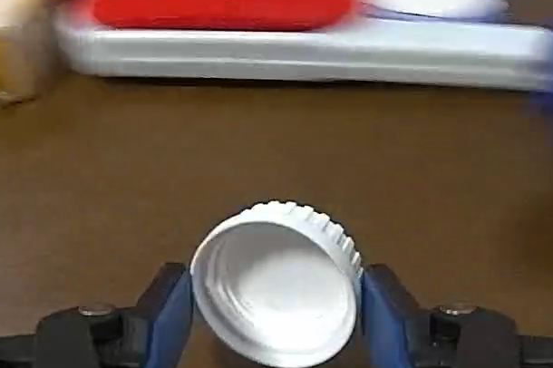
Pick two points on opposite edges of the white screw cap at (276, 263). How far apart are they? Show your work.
Physical size ≈ 3.9 cm
Edges: (271, 367), (280, 201)
Size in pixels = √((280 − 271)² + (367 − 201)²) = 166 px
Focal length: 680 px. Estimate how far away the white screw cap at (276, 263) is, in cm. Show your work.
Depth = focal length × physical size ÷ size in pixels = 680 × 3.9 ÷ 166 = 16.0 cm
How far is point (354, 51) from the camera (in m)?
0.245
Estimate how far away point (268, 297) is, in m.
0.156
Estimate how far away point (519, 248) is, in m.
0.191
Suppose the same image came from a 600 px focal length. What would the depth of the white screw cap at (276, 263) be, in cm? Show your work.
Depth = focal length × physical size ÷ size in pixels = 600 × 3.9 ÷ 166 = 14.1 cm
